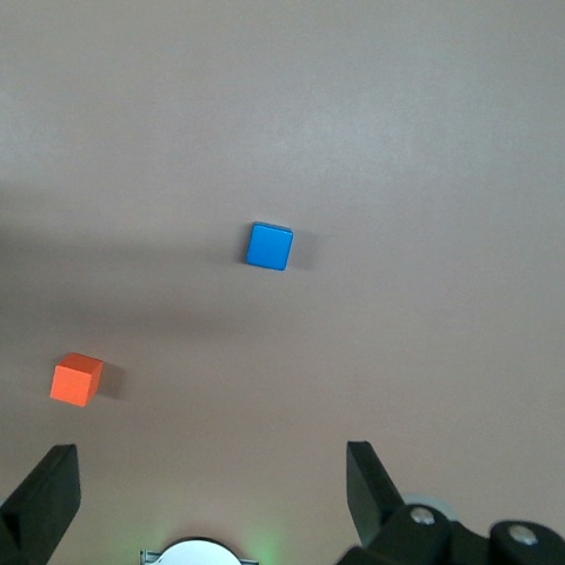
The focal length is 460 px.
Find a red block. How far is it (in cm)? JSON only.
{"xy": [79, 371], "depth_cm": 60.8}
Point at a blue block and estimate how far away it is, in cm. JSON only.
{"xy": [270, 246], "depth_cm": 55.8}
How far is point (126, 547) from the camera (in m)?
0.717
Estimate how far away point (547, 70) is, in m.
0.542
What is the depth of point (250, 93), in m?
0.565
